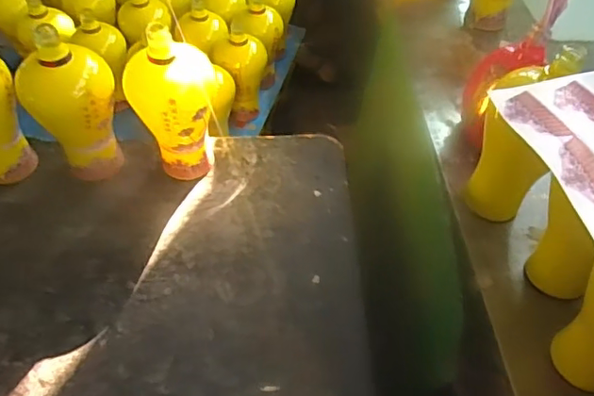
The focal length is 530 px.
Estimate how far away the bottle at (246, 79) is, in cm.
119.1
